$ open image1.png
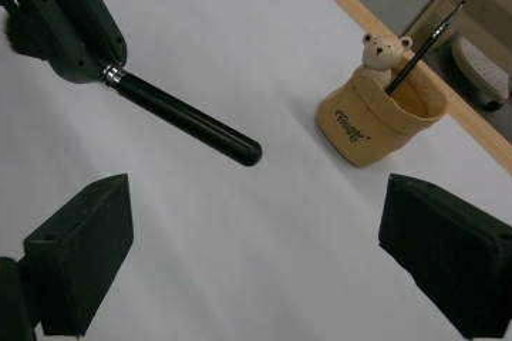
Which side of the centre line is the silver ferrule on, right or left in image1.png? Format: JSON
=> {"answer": "left"}
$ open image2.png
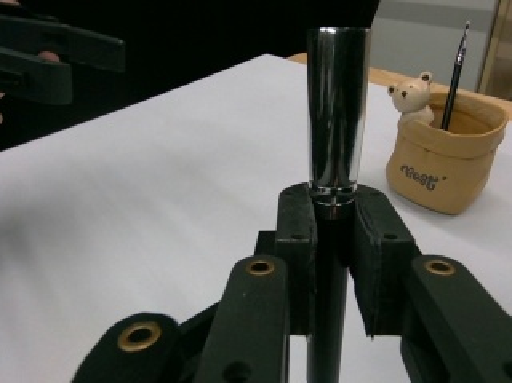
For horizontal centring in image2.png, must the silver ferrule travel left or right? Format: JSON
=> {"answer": "left"}
